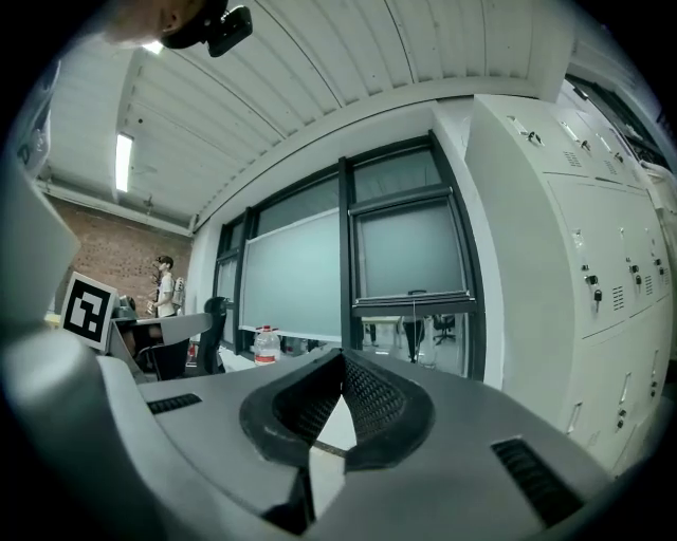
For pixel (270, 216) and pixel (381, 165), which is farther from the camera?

pixel (270, 216)

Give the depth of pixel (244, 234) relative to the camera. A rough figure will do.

2.1 meters

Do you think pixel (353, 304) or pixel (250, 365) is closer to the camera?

pixel (353, 304)

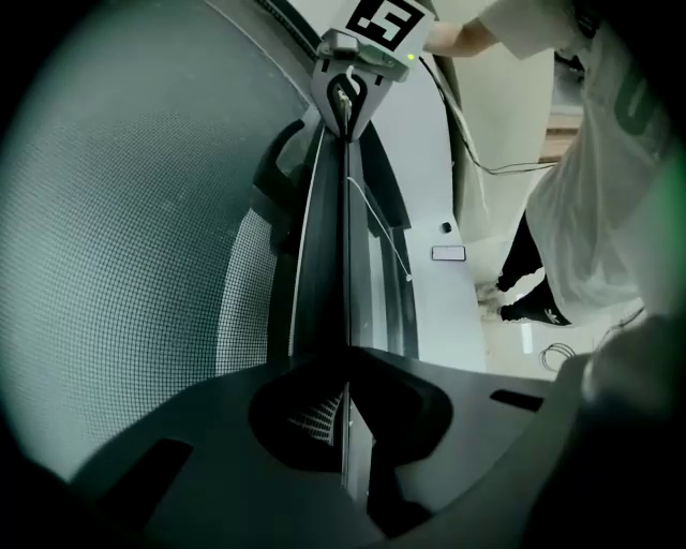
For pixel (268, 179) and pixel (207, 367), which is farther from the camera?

pixel (268, 179)

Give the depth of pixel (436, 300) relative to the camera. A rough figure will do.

0.7 meters

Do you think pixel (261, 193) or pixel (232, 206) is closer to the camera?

pixel (232, 206)

